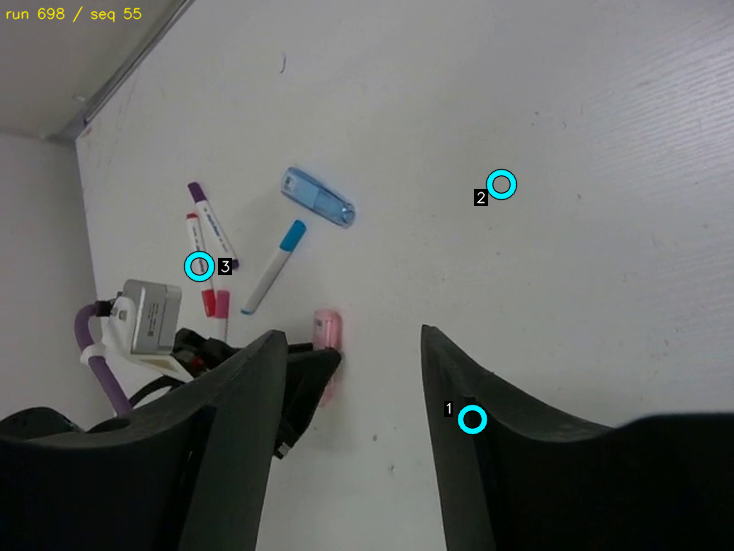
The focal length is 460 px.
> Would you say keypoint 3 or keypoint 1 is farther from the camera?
keypoint 3
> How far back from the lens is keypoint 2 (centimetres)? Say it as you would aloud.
twenty-nine centimetres
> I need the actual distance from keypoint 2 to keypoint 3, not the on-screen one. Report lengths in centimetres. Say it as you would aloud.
thirty-five centimetres
